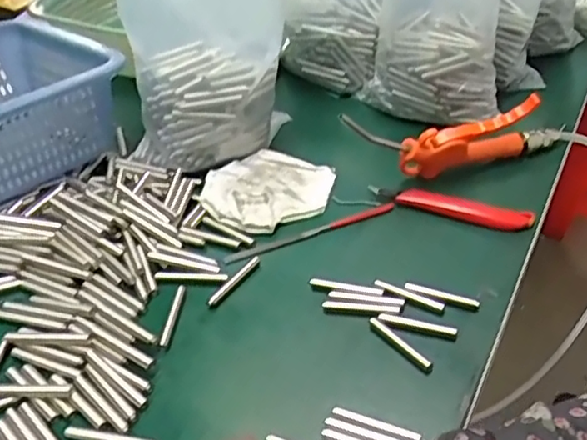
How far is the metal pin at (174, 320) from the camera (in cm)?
45.6
